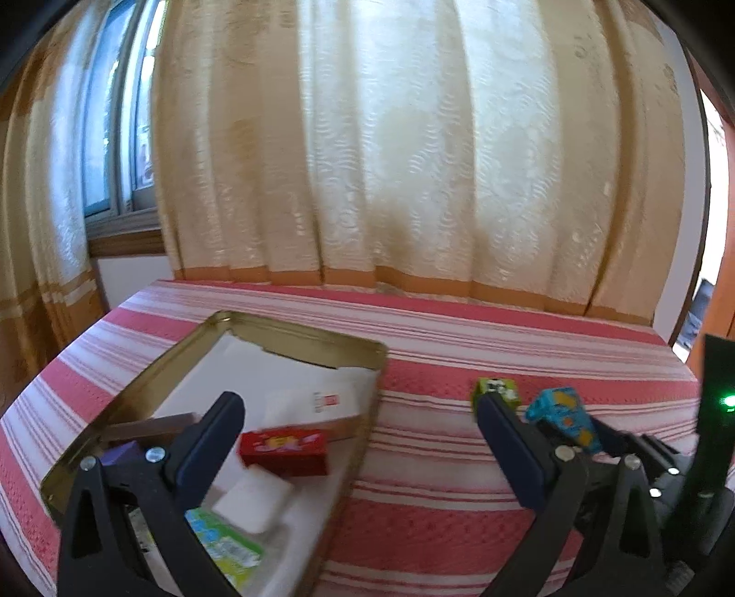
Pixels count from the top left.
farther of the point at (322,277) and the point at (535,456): point at (322,277)
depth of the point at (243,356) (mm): 289
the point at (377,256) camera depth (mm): 456
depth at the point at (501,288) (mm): 439
